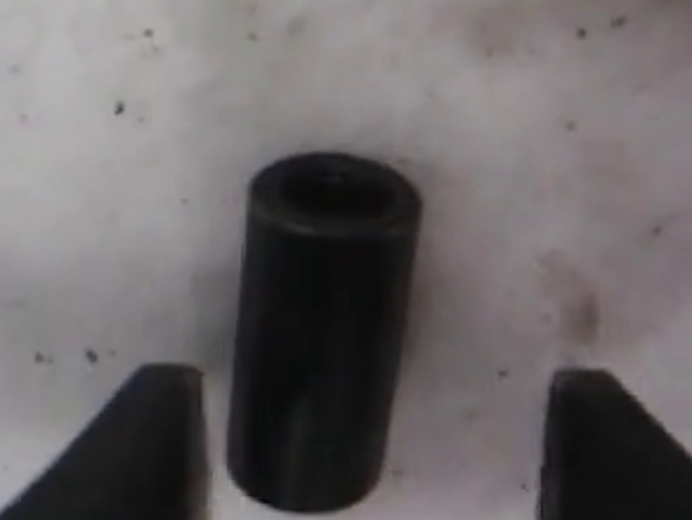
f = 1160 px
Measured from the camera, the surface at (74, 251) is 13 centimetres away.
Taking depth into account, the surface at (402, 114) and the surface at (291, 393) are 3 centimetres apart.
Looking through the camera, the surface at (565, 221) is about 13 centimetres away.
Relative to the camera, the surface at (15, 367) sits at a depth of 14 centimetres.
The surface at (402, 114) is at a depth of 12 centimetres.
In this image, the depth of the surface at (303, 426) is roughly 12 centimetres.
